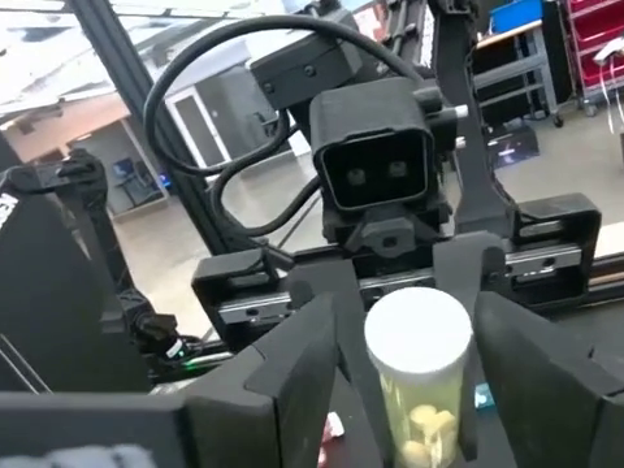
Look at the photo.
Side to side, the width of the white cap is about 3 centimeters.
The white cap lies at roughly 10 centimeters from the camera.
